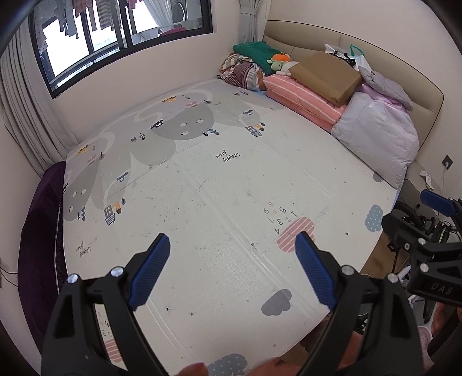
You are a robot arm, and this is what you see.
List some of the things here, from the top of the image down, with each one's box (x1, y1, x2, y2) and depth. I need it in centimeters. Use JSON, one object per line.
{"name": "green cloth", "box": [233, 41, 280, 75], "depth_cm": 110.7}
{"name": "brown cardboard box", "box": [289, 52, 362, 106], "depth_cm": 74.1}
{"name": "plush toy", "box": [267, 53, 290, 71], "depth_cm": 103.6}
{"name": "plush toy", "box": [276, 61, 298, 77], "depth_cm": 100.4}
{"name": "pink striped folded bedding", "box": [264, 74, 346, 132], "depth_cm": 96.8}

